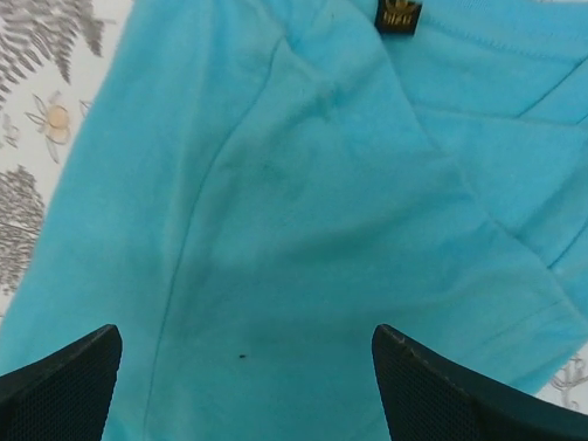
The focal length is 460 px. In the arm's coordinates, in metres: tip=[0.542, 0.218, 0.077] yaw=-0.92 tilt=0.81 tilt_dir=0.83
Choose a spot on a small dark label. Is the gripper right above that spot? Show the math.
Small dark label: pixel (398, 14)
Going straight down, the gripper lands at: (268, 312)
Error right in the picture ~ 0.052 m
Error up in the picture ~ 0.120 m
Picture right, in the arm's axes = (cos(yaw), sin(yaw)) = (cos(-0.92), sin(-0.92)) = (0.606, -0.796)
Picture up, in the arm's axes = (-sin(yaw), cos(yaw)) = (0.796, 0.606)
Move = error right * picture right + error up * picture up = 0.052 * (0.606, -0.796) + 0.120 * (0.796, 0.606) = (0.127, 0.031) m
Target = tip + move = (0.542, 0.218) + (0.127, 0.031) = (0.669, 0.249) m
Length of the move = sqrt(0.127**2 + 0.031**2) = 0.131 m
Lined up (within 0.02 m)? 0.131 >= 0.02, so no
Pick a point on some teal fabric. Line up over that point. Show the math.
Teal fabric: pixel (291, 178)
Going straight down, the gripper lands at: (268, 312)
Error right in the picture ~ 0.010 m
Error up in the picture ~ 0.056 m
Picture right, in the arm's axes = (cos(yaw), sin(yaw)) = (cos(-0.92), sin(-0.92)) = (0.606, -0.796)
Picture up, in the arm's axes = (-sin(yaw), cos(yaw)) = (0.796, 0.606)
Move = error right * picture right + error up * picture up = 0.010 * (0.606, -0.796) + 0.056 * (0.796, 0.606) = (0.051, 0.026) m
Target = tip + move = (0.542, 0.218) + (0.051, 0.026) = (0.593, 0.244) m
Length of the move = sqrt(0.051**2 + 0.026**2) = 0.057 m
Lined up before the move (within 0.02 m)? 0.057 >= 0.02, so no
